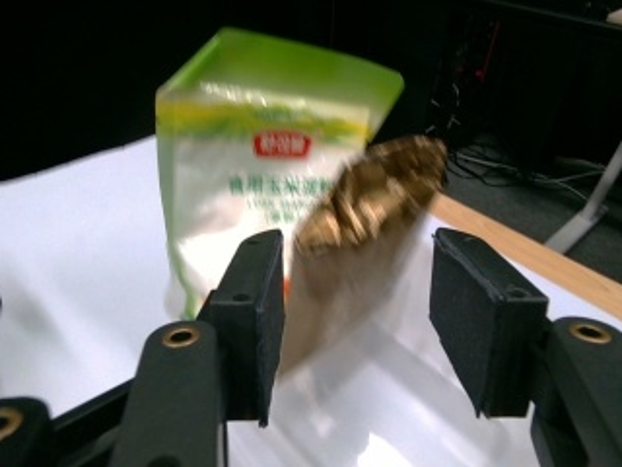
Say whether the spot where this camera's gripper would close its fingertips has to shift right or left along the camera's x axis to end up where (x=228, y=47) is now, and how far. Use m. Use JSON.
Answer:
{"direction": "left", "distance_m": 0.058}

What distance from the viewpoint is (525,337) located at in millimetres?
72

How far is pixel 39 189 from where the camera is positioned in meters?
0.455

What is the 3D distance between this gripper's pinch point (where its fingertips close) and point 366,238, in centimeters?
7.1

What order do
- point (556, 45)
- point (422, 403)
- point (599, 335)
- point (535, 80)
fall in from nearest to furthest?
point (599, 335), point (422, 403), point (556, 45), point (535, 80)

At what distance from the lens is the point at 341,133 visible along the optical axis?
0.286 metres

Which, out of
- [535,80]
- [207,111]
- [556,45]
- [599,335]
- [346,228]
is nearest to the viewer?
[599,335]

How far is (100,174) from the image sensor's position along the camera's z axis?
1.595ft

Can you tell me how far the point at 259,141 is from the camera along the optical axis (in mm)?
267

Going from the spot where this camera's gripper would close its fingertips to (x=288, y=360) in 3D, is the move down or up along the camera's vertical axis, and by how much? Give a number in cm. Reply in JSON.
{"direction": "down", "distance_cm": 6.5}

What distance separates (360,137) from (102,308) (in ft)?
0.797

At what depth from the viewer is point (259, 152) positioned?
10.66 inches

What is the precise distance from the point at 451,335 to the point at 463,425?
0.227 metres

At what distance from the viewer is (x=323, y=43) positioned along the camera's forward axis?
4.604 feet

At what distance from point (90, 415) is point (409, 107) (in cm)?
169.0

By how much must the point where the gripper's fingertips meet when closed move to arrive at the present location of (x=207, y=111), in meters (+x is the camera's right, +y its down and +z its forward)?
(-0.072, -0.079, 0.134)

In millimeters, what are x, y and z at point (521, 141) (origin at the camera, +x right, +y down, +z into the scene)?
(850, -372, 1671)

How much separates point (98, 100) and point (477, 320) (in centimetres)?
130.4

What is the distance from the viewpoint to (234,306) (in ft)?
0.234

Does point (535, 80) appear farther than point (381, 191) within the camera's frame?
Yes

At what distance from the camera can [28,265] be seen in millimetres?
371

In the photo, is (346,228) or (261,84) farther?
(261,84)

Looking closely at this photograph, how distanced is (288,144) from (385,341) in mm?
165

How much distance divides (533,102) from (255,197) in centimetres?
164.8

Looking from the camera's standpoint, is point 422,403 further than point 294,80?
Yes

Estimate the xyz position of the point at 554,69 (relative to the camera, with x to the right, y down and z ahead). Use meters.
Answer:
(0.851, -0.573, 1.442)

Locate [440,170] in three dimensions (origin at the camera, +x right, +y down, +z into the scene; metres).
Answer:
(0.062, -0.030, 0.202)
